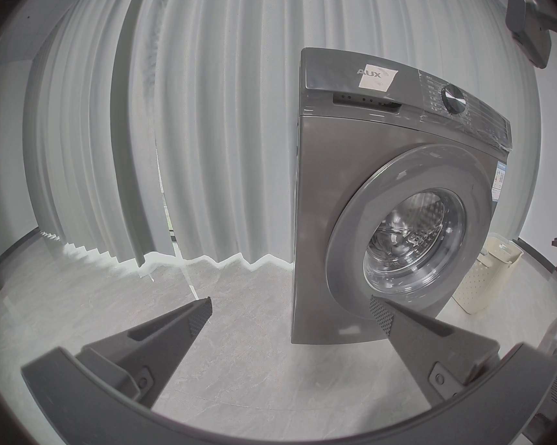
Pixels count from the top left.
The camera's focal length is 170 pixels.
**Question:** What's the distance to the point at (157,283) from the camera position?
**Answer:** Roughly 0.815 m from the viewpoint.

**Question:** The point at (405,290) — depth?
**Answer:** 0.396 m or so.

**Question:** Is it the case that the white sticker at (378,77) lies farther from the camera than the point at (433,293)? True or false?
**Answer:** False

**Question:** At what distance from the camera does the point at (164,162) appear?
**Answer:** The point at (164,162) sits about 0.742 m away.

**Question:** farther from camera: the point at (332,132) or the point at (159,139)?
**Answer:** The point at (159,139) is more distant.

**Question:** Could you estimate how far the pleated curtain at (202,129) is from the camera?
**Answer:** I'd say 0.692 m.

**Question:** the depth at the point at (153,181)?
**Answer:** 0.776 m.

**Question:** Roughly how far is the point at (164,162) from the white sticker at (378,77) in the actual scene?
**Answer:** 0.935 m

